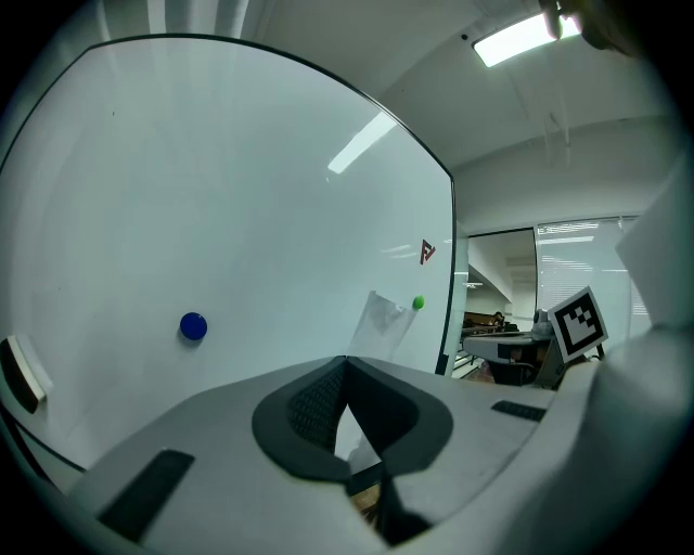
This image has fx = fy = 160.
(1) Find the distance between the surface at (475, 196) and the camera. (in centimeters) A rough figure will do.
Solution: 194 cm
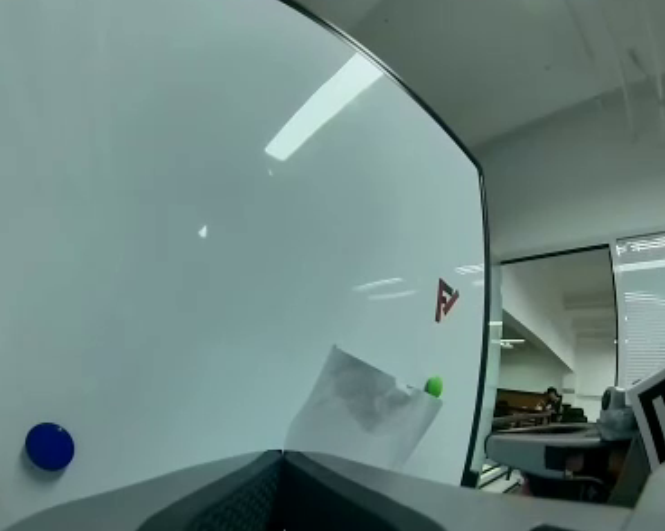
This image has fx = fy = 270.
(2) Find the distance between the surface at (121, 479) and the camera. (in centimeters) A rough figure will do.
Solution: 10 cm
